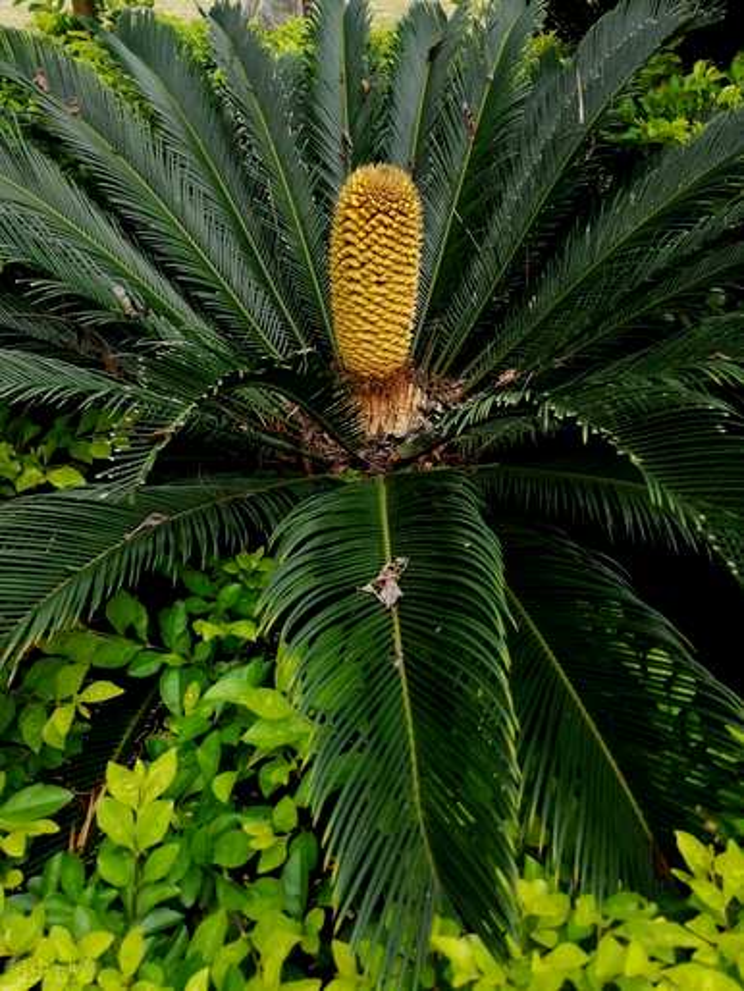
Give me the direct distance from the broad green leaf at (278, 733) to the yellow cone at (376, 270). Use m. Answer in a sentence.
Measured point to point, the broad green leaf at (278, 733) and the yellow cone at (376, 270) are 1.2 meters apart.

Are the camera and the yellow cone at (376, 270) separated by more than 4 meters?
No

So how far is the green frond at (405, 704) from the spot at pixel (588, 490)? Use m. Answer in a sentence.
The green frond at (405, 704) and the spot at pixel (588, 490) sit about 0.6 meters from each other.

Is the frond midrib at (403, 683) at less than 0.9 meters from the camera?
No

Range to the spot at pixel (184, 238)? Use m. Answer in a sentence.
The spot at pixel (184, 238) lies at roughly 2.9 meters from the camera.

